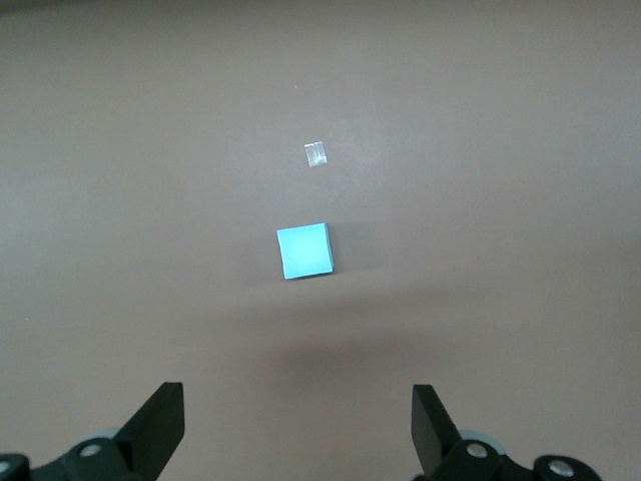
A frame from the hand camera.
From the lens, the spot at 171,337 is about fifty-five centimetres away.
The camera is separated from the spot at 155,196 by fifty-three centimetres.
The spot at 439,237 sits fifty-two centimetres from the camera.
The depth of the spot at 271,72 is fifty-one centimetres.
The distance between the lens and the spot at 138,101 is fifty-two centimetres.
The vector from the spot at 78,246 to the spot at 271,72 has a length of thirty-six centimetres.
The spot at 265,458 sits fifty-six centimetres from the camera.
